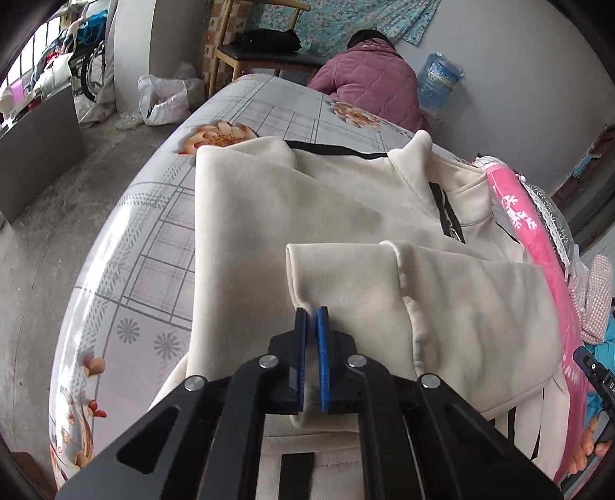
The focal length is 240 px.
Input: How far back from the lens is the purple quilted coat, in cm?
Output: around 60.3 cm
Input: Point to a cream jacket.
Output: (308, 199)
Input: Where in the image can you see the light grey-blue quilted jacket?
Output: This image doesn't seem to have a light grey-blue quilted jacket in it.
